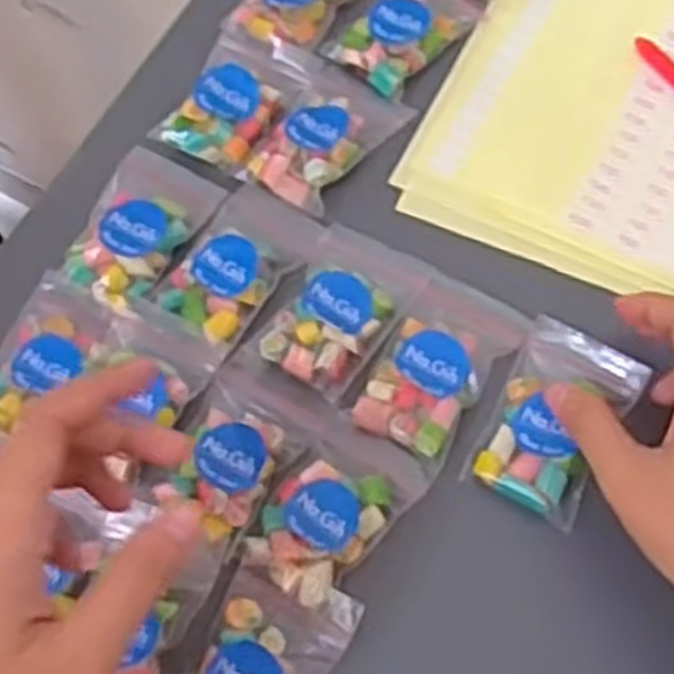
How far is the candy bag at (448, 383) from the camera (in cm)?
43.1
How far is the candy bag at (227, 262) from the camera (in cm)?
45.4
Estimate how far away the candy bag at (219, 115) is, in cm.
48.4
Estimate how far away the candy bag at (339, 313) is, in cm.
44.3
